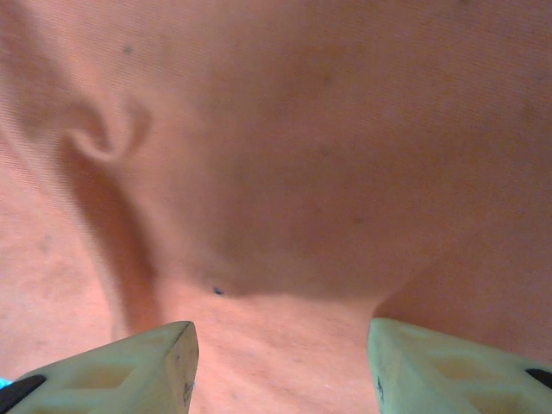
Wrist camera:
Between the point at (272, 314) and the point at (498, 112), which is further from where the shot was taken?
Farther: the point at (272, 314)
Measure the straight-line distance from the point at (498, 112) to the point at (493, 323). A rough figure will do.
It's about 5 cm.
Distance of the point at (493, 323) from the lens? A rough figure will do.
I'd say 9 cm.
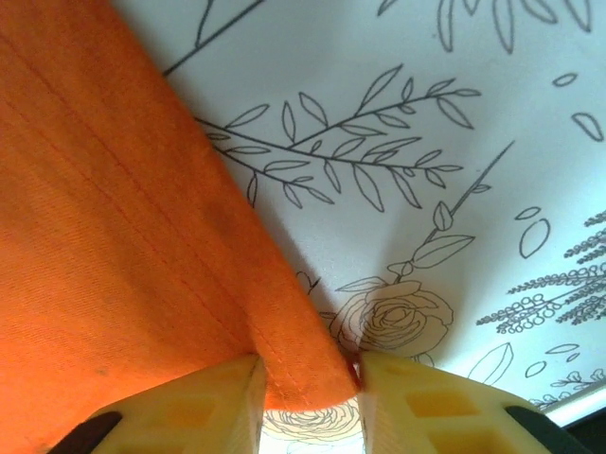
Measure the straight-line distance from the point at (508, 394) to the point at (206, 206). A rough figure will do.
It's about 6 cm.
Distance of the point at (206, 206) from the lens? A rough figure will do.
I'd say 6 cm.
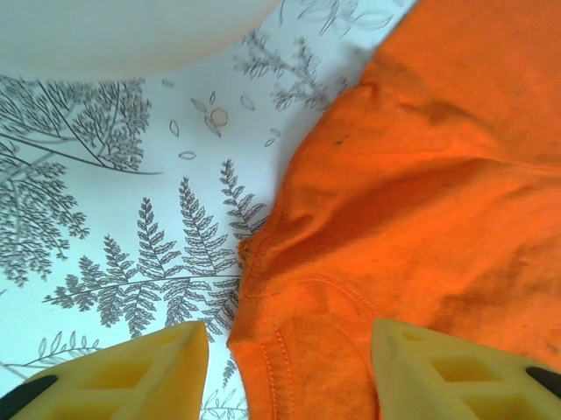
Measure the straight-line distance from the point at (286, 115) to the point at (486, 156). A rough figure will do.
It's about 12 cm.
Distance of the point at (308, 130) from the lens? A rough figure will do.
I'd say 16 cm.
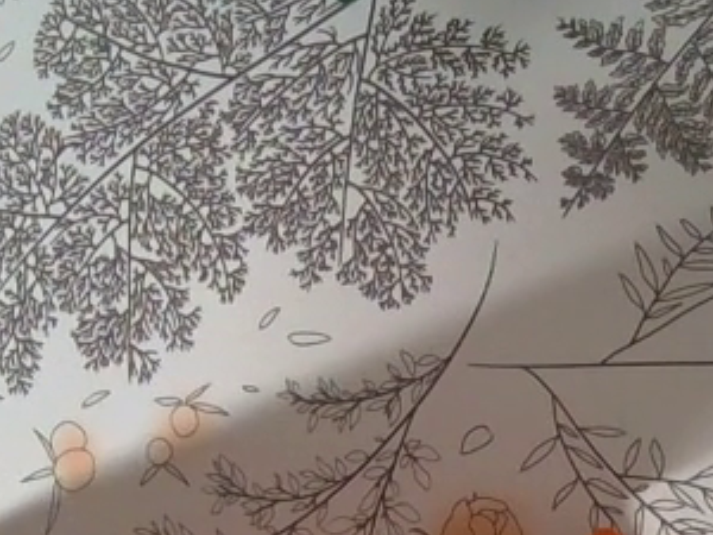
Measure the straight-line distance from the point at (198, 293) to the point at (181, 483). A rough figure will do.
It's about 4 cm.
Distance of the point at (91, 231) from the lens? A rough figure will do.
I'd say 21 cm.
